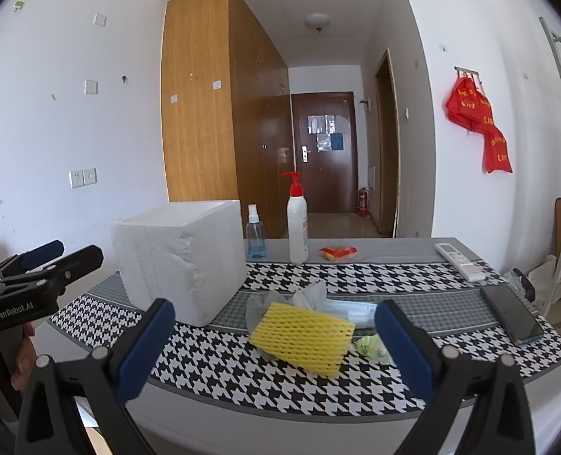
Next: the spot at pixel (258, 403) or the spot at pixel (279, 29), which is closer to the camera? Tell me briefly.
The spot at pixel (258, 403) is the nearer one.
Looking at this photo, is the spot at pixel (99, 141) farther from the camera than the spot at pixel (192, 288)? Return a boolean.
true
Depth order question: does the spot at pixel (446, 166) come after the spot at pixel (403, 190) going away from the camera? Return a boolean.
false
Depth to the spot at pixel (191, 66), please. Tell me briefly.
Close to 139.0cm.
